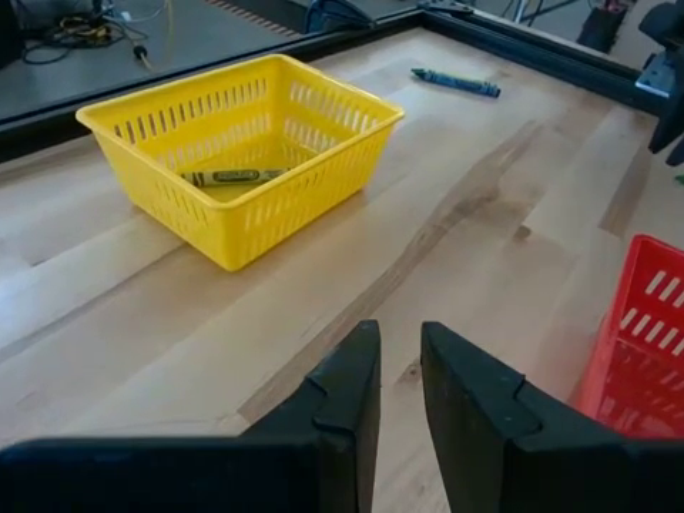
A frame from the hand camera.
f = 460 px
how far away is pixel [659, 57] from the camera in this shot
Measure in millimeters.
about 572 millimeters
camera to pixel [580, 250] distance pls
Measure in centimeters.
about 30.2 centimeters
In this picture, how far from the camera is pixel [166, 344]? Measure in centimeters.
about 21.2 centimeters
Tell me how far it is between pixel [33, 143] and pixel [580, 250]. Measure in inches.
about 14.4 inches
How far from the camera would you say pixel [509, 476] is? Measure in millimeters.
about 59 millimeters
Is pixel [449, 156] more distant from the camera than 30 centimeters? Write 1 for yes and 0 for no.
1
